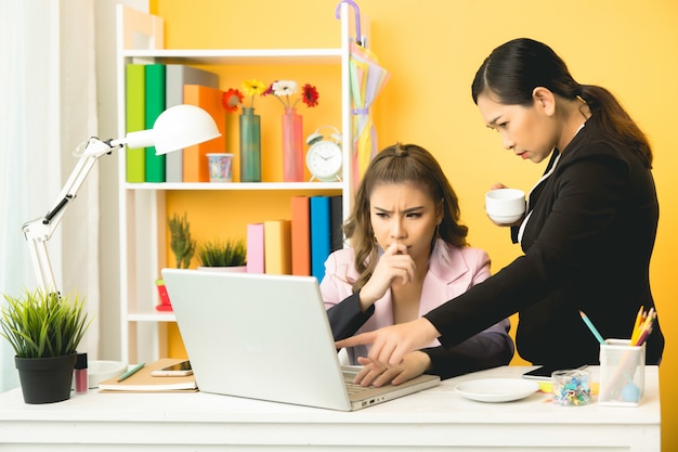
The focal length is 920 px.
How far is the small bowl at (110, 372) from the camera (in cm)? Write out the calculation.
Opposite edges: (87, 369), (127, 369)
True span ~ 7.9 cm
Apparent span = 127 - 87 = 40 px
Distance = focal length * true span / apparent span = 920 * 7.9 / 40 = 181.7 cm
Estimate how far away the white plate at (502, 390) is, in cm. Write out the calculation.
Opposite edges: (455, 390), (538, 390)
True span ~ 14.5 cm
Apparent span = 538 - 455 = 83 px
Distance = focal length * true span / apparent span = 920 * 14.5 / 83 = 160.7 cm
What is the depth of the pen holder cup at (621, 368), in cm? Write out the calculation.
Opposite edges: (621, 339), (621, 405)
True span ~ 10.8 cm
Apparent span = 405 - 339 = 66 px
Distance = focal length * true span / apparent span = 920 * 10.8 / 66 = 150.5 cm
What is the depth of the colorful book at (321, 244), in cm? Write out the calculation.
Opposite edges: (320, 196), (321, 280)
True span ~ 27.8 cm
Apparent span = sqrt((321 - 320)**2 + (280 - 196)**2) = 84 px
Distance = focal length * true span / apparent span = 920 * 27.8 / 84 = 304.5 cm
